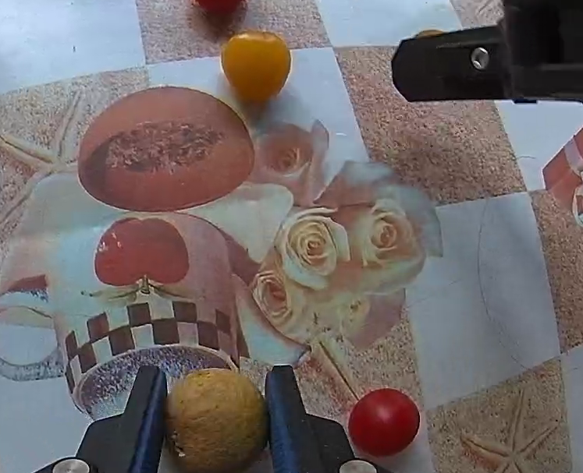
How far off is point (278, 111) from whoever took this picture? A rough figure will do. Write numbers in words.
One hundred fifty-four millimetres.
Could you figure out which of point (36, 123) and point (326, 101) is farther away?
Point (326, 101).
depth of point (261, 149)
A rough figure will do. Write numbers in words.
One hundred fifty millimetres.
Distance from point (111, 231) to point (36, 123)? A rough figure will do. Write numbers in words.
Forty-four millimetres.
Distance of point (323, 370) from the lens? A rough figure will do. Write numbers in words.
One hundred thirty-nine millimetres.
